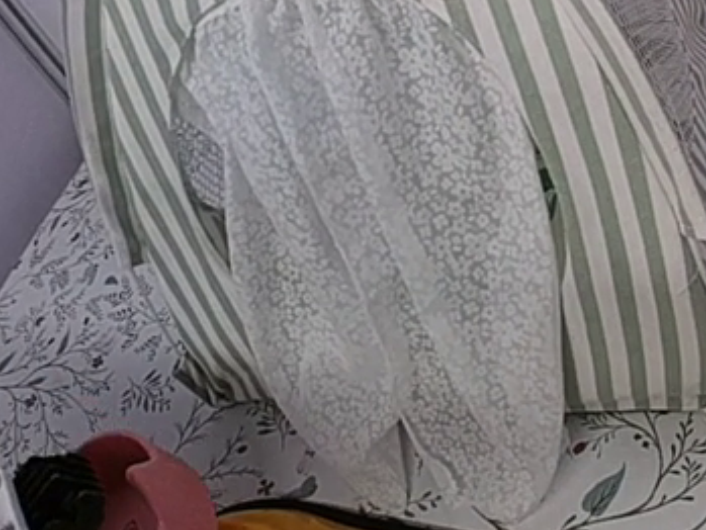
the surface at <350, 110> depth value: 29 centimeters.
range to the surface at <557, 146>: 27 centimeters.
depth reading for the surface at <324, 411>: 40 centimeters.
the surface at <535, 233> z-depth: 30 centimeters.
